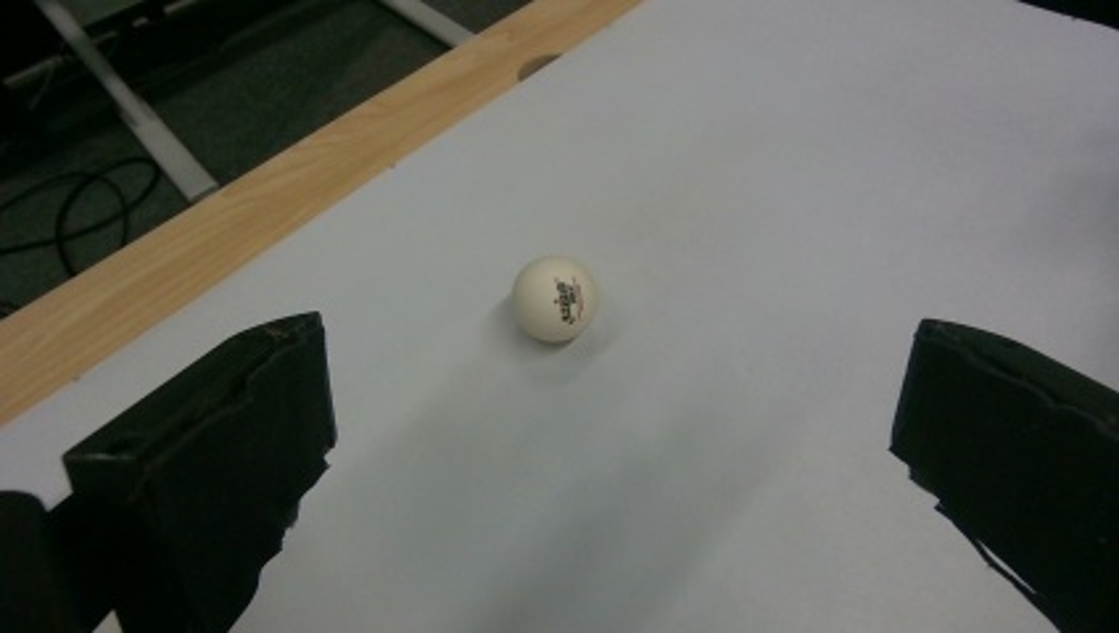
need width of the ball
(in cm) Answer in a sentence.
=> Edge to edge, the ball spans 3.7 cm.
